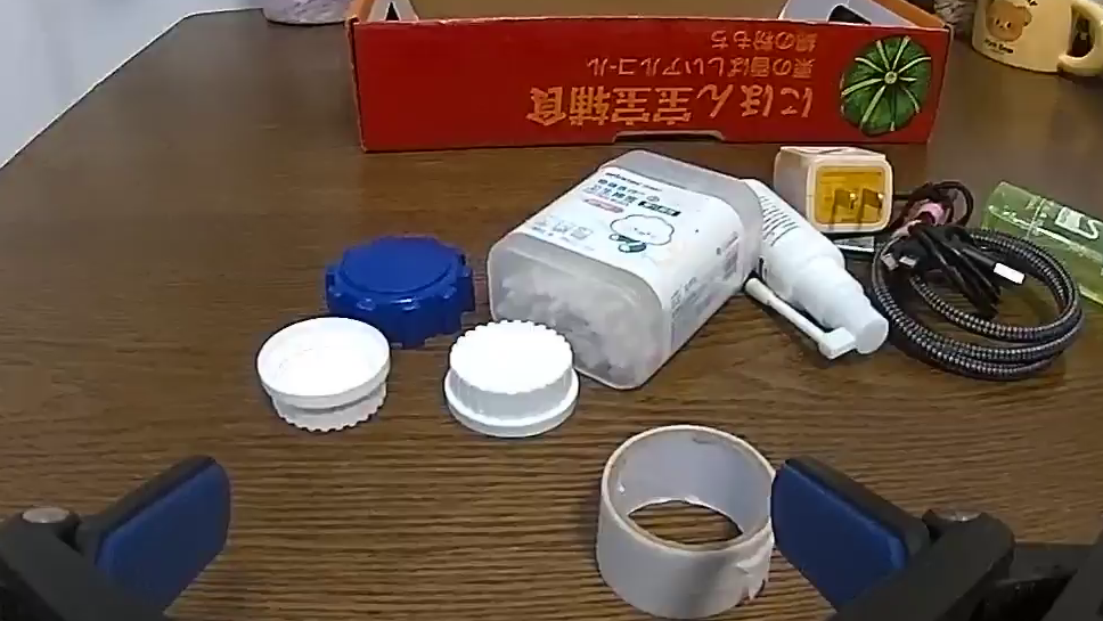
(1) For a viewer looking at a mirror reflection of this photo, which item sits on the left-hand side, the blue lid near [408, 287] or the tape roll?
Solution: The tape roll.
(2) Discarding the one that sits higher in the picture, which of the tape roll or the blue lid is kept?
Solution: The tape roll.
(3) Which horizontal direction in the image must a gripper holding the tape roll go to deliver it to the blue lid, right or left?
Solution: Left.
